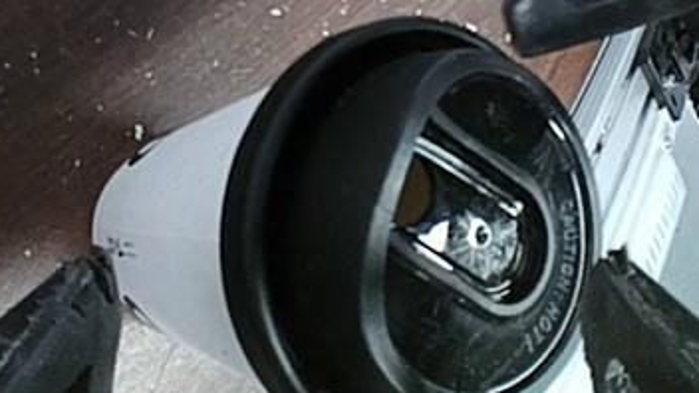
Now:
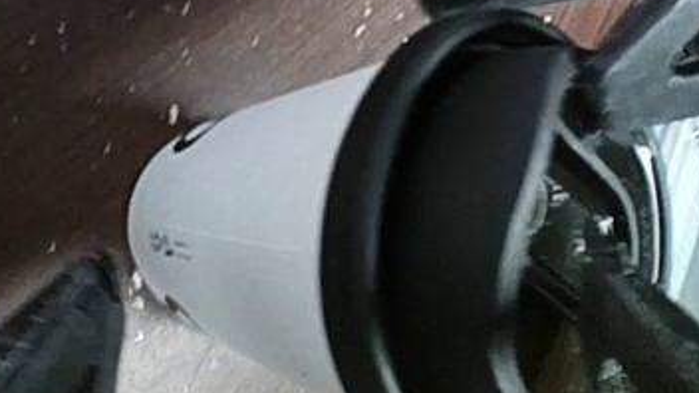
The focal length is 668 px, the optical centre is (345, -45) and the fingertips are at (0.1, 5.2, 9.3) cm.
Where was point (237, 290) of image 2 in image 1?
[169, 283]
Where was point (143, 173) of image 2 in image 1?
[107, 184]
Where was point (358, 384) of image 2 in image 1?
[256, 353]
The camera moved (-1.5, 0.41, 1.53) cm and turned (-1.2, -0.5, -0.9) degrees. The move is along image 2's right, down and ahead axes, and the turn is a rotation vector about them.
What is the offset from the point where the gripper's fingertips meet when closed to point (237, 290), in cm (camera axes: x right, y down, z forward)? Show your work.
In image 1: (169, 283)
Lens distortion: too large to triangulate
Depth ≈ 10.7 cm
Right of the camera ≈ -1.9 cm
Down from the camera ≈ 5.9 cm
Offset = (right, down, depth) - fingertips = (-1.9, 5.9, 10.7) - (0.1, 5.2, 9.3) = (-2.0, 0.7, 1.4) cm
If I closed now, would that point be between the fingertips? maybe
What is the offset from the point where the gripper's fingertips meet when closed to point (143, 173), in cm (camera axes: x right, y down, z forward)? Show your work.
In image 1: (107, 184)
Lens distortion: too large to triangulate
Depth ≈ 17.2 cm
Right of the camera ≈ -5.6 cm
Down from the camera ≈ 6.0 cm
Offset = (right, down, depth) - fingertips = (-5.6, 6.0, 17.2) - (0.1, 5.2, 9.3) = (-5.7, 0.8, 7.9) cm
If I closed now, would that point be between the fingertips? no
